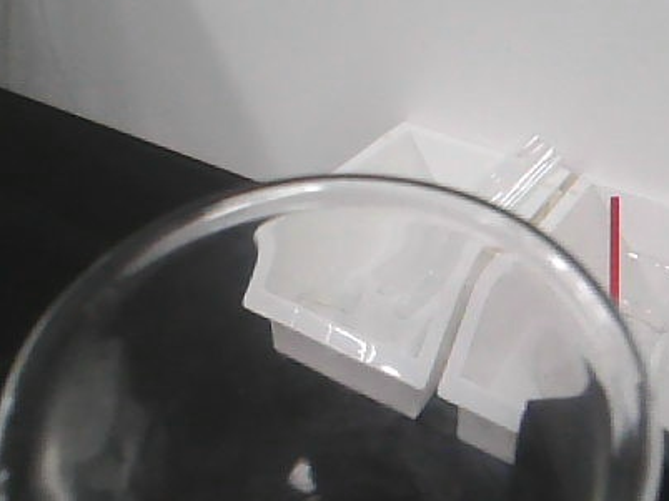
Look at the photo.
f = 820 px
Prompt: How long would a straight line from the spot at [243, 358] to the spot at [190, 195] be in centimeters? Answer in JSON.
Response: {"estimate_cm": 73.0}

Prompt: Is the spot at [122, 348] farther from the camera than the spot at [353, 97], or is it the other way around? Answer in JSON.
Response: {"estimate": "spot at [353, 97]"}

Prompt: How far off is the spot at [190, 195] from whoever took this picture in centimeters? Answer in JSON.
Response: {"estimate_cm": 84.6}

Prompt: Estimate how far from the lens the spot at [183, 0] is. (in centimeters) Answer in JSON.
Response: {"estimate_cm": 80.8}

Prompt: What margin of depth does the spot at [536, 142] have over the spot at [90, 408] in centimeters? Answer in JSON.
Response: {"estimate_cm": 56.3}

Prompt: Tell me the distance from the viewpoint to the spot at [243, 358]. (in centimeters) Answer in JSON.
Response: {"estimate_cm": 13.1}

